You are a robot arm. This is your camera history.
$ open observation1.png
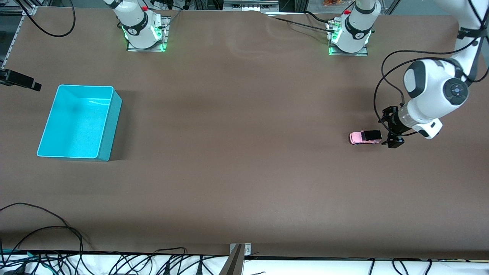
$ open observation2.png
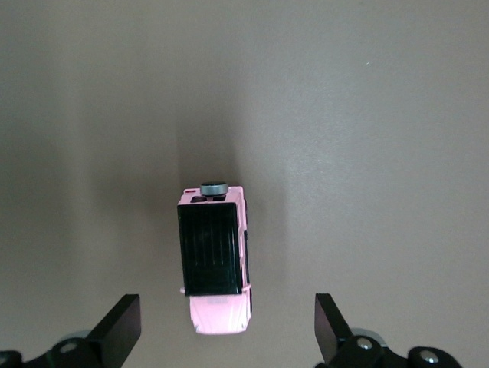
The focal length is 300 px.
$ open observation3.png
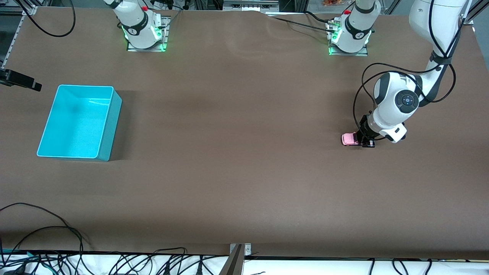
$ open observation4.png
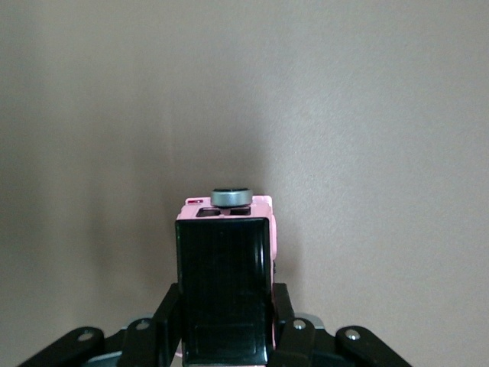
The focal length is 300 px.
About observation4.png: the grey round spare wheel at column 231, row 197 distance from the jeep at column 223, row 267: 30 mm
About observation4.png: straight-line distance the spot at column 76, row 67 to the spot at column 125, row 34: 36 mm
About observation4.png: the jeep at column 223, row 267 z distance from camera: 124 mm
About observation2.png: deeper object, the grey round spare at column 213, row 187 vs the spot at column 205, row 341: the spot at column 205, row 341
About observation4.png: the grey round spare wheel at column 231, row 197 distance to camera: 130 mm
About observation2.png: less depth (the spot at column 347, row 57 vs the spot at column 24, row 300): the spot at column 347, row 57
